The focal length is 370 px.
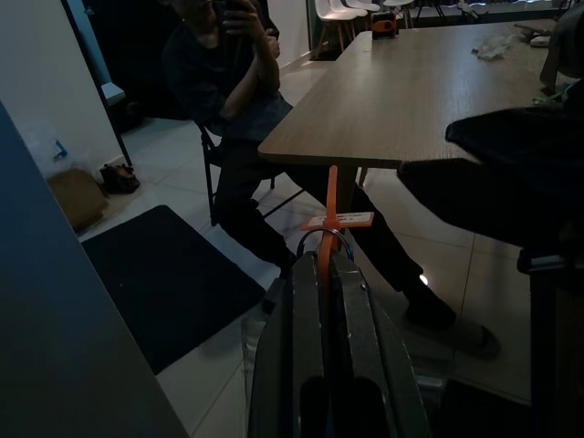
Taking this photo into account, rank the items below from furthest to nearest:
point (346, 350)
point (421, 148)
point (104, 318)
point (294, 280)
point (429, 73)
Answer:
point (429, 73) > point (421, 148) > point (104, 318) > point (294, 280) > point (346, 350)

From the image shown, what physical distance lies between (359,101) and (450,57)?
40.6 centimetres

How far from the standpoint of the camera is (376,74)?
3.224 feet

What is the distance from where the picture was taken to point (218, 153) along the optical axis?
1.352m

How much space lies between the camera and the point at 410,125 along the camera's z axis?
2.301ft

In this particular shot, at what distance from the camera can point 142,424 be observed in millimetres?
315

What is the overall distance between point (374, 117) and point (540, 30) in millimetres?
705

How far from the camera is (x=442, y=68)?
37.61 inches

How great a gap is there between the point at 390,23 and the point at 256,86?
0.520m

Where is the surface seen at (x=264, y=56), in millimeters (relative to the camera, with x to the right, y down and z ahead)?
(-102, -564, 1264)

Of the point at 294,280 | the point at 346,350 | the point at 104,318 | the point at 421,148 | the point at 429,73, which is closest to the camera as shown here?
the point at 346,350

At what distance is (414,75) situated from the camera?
0.940 metres

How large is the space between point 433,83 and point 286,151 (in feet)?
1.479

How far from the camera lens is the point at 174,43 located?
1.254m

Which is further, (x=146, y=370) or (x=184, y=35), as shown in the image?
(x=184, y=35)

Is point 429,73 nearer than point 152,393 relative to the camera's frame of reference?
No

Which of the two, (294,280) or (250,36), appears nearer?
(294,280)

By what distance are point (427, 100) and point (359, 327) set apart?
0.818m

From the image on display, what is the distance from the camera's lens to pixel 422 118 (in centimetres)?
72.1

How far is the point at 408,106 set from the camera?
77.8 centimetres

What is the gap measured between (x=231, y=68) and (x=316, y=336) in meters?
1.387

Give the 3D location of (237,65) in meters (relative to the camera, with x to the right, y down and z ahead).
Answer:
(-0.203, -0.559, 1.326)

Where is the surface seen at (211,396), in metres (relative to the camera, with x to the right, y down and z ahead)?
(-0.223, 0.483, 0.986)
